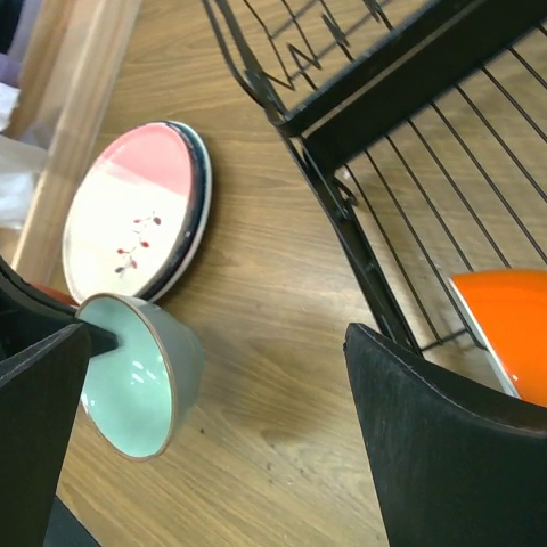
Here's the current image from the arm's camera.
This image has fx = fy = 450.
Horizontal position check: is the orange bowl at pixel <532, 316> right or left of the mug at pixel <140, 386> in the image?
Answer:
right
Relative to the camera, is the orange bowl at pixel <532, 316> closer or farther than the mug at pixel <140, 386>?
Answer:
closer
